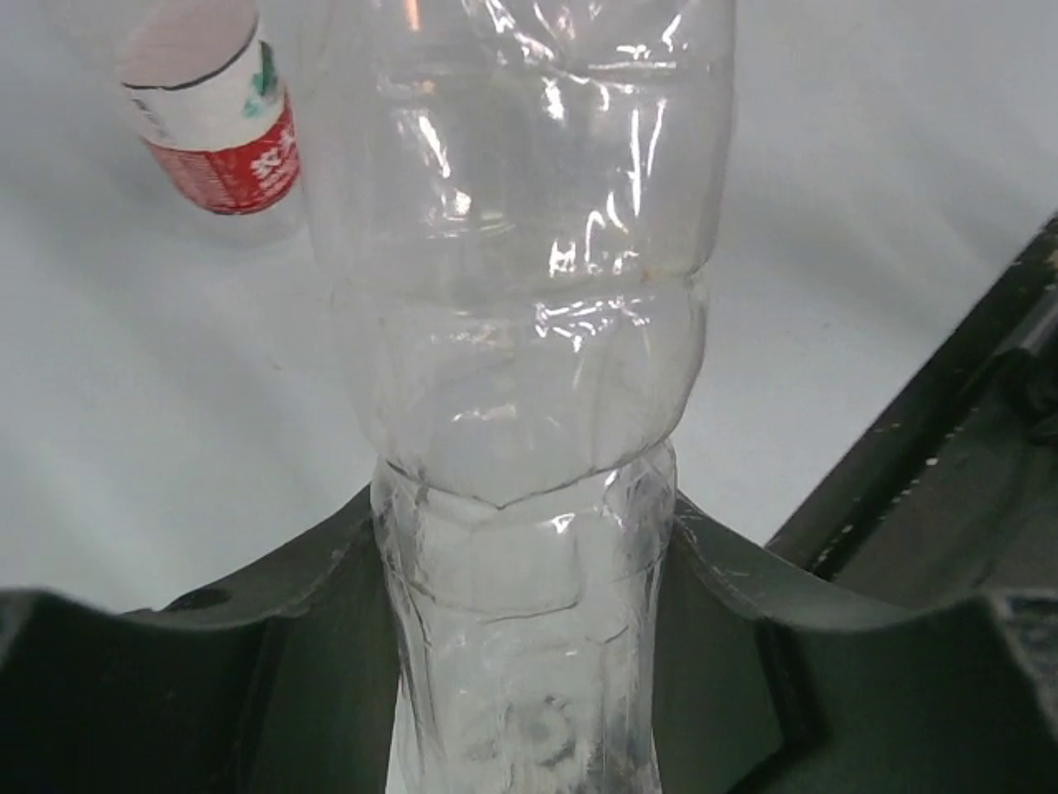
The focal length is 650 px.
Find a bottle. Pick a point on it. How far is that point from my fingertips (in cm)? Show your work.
Where the fingertips would meet: pixel (526, 479), depth ≈ 14.9 cm
Bottle: pixel (192, 65), depth ≈ 21.1 cm
Forward = object depth − fingertip depth = 21.1 − 14.9 = 6.2 cm
Right of the fingertips ≈ -11.1 cm
Down from the fingertips ≈ -12.9 cm
Total distance = √(forward² + right² + down²) = √(6.2² + (-11.1)² + (-12.9)²) = 18.1 cm
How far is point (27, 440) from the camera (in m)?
0.297
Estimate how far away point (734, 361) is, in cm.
35.4
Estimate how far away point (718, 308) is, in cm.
36.0
